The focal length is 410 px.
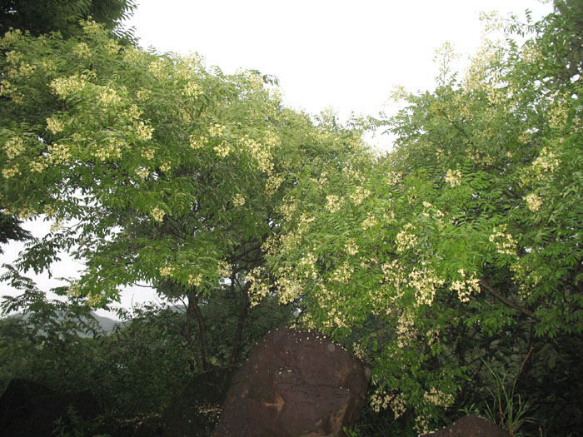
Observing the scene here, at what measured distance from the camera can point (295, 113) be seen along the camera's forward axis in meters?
14.7

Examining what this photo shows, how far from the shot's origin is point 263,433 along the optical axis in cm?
825

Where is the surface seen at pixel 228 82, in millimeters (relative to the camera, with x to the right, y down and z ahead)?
(-1772, -3825, 11484)

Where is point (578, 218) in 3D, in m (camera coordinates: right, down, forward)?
(4.95, 0.00, 7.04)

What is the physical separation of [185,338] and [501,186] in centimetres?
1182

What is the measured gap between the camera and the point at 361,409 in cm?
854

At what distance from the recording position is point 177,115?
1112cm

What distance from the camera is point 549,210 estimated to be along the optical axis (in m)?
6.94

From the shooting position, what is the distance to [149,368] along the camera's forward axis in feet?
43.7

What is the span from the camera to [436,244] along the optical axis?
7.30 metres

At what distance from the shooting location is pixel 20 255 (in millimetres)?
12727

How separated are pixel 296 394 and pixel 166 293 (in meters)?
9.99

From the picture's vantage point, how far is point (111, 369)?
13758 millimetres

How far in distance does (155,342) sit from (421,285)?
1163cm

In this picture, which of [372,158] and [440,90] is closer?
[440,90]

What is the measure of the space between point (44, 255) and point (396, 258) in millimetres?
11142

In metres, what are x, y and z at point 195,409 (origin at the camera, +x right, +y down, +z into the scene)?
(-2.39, 4.75, 10.15)

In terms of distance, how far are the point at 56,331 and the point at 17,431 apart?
5.16 metres

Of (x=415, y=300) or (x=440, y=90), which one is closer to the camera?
(x=415, y=300)

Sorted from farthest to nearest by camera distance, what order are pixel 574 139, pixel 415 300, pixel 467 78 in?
1. pixel 467 78
2. pixel 415 300
3. pixel 574 139

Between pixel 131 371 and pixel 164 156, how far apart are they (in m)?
7.63

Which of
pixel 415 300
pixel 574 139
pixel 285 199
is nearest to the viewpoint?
pixel 574 139
